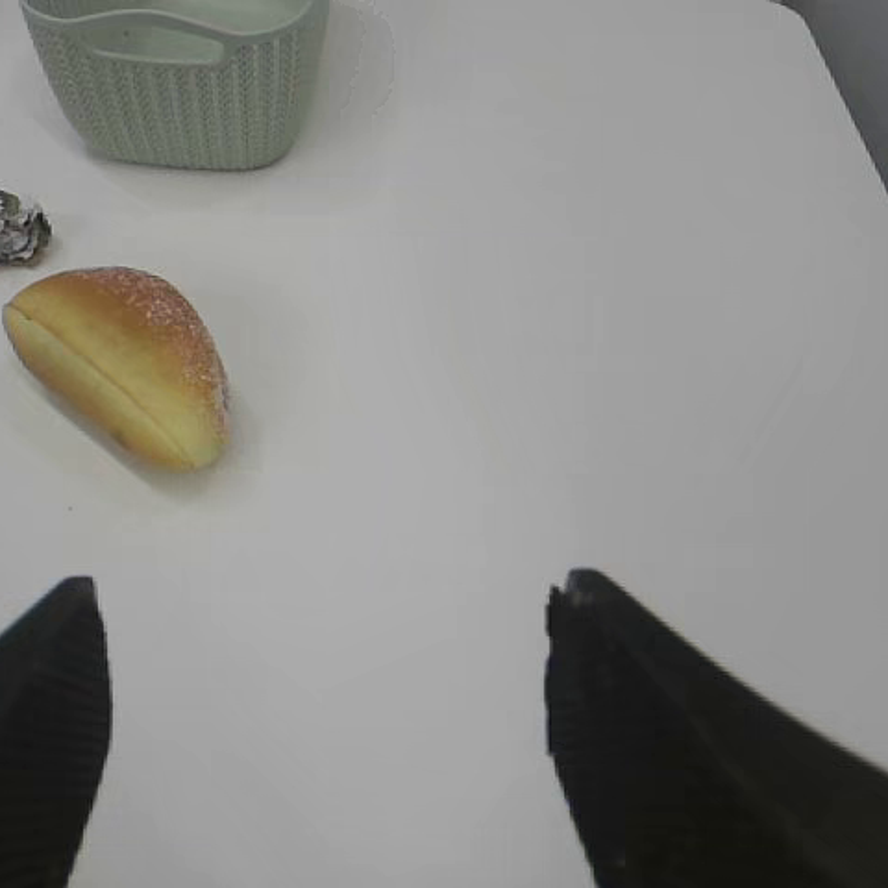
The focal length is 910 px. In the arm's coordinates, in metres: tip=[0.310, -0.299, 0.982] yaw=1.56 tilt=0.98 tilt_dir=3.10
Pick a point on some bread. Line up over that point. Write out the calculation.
Bread: at (121, 363)
Spot straight below the gripper: (292, 832)
Offset right in the picture ≈ -0.070 m
Offset up in the picture ≈ 0.165 m
Picture right, in the arm's axes = (cos(yaw), sin(yaw)) = (cos(1.56), sin(1.56)) = (0.011, 1.000)
Picture up, in the arm's axes = (-sin(yaw), cos(yaw)) = (-1.000, 0.011)
Move = offset right * picture right + offset up * picture up = -0.070 * (0.011, 1.000) + 0.165 * (-1.000, 0.011) = (-0.166, -0.068) m
New position = tip + move = (0.310, -0.299) + (-0.166, -0.068) = (0.144, -0.367) m
Length of the move = sqrt((-0.166)^2 + (-0.068)^2) = 0.179 m
Lined up already (within 0.02 m)? 0.179 >= 0.02, so no
